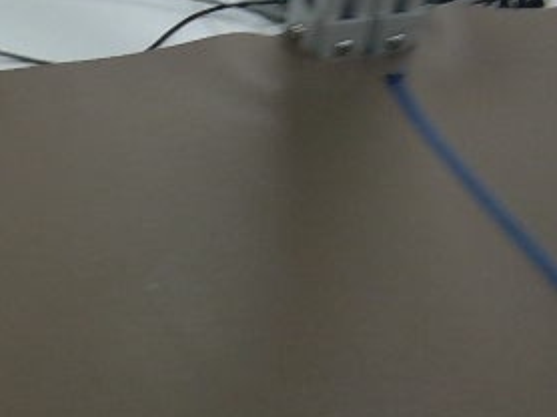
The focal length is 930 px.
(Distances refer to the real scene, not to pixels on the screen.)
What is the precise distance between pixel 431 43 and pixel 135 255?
22.8 cm

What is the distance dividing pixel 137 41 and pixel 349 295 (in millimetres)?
335

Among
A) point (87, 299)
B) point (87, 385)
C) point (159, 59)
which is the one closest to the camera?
point (87, 385)

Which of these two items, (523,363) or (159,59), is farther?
(159,59)

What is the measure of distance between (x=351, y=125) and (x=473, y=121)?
0.206 feet

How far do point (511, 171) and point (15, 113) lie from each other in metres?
0.232

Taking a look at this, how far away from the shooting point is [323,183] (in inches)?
16.67

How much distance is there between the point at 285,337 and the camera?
35.6 centimetres

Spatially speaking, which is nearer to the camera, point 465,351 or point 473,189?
point 465,351

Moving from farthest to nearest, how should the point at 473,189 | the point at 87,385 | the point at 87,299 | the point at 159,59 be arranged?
the point at 159,59, the point at 473,189, the point at 87,299, the point at 87,385

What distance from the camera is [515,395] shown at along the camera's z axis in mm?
359

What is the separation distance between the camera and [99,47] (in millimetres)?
635

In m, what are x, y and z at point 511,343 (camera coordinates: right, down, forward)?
(0.090, 0.053, 0.377)

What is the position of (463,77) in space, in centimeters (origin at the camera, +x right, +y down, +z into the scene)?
(9.4, -6.7, 50.1)

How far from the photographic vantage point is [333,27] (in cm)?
48.7

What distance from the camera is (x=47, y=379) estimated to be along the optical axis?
12.68 inches

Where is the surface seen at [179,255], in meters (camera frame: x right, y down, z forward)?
(-0.040, 0.019, 0.376)

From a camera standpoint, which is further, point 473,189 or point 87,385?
point 473,189

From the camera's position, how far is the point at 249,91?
0.462 m

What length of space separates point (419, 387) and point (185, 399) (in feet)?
0.289

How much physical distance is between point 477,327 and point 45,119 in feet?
0.686

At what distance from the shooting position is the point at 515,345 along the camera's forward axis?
14.83 inches

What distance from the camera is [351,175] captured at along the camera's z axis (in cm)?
43.0
